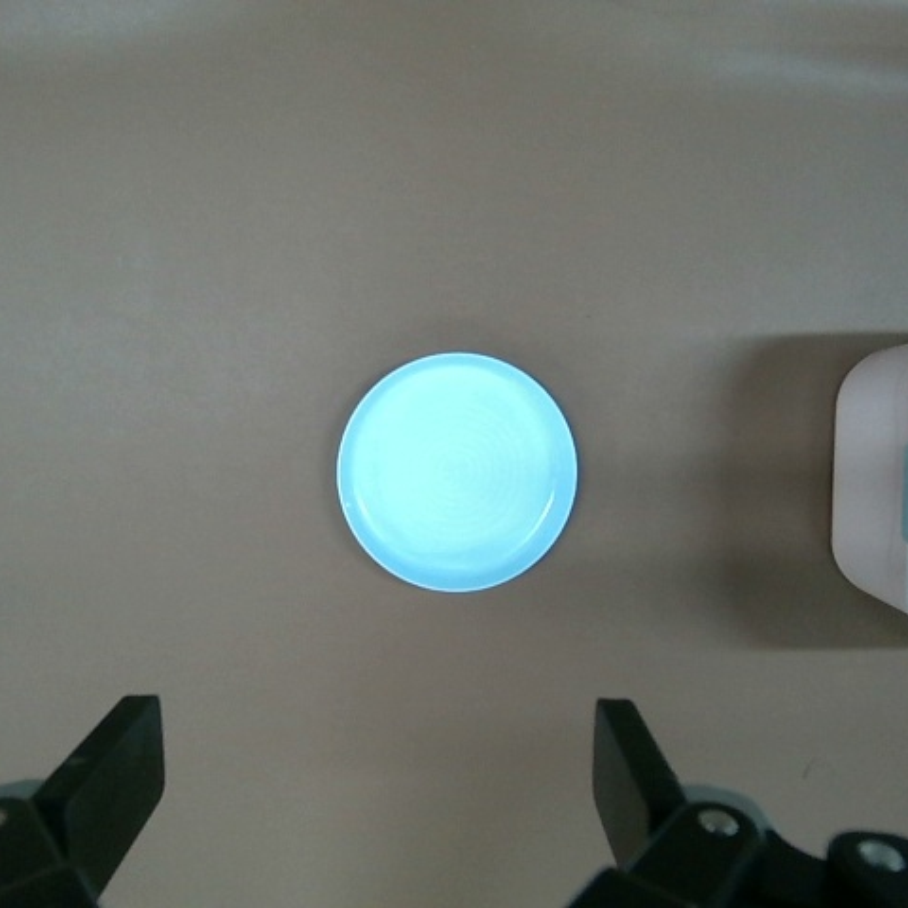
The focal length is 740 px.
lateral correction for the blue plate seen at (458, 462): right
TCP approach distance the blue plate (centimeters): 42.0
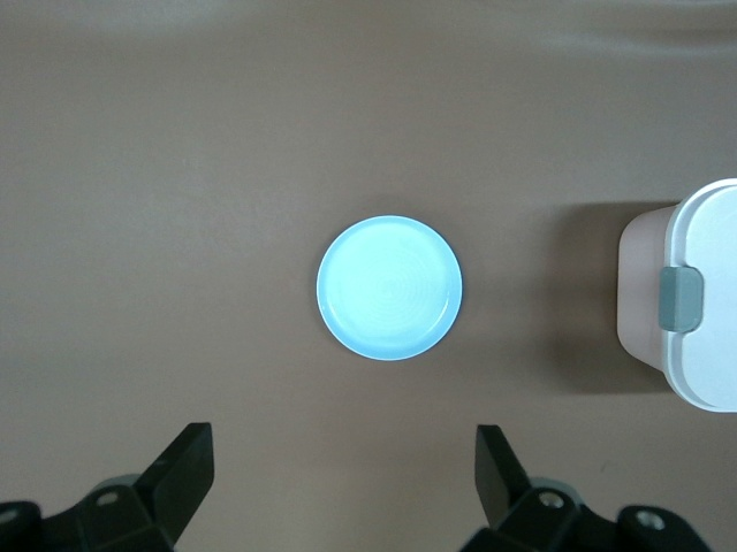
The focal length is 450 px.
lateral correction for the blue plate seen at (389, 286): right
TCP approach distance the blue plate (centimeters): 42.2
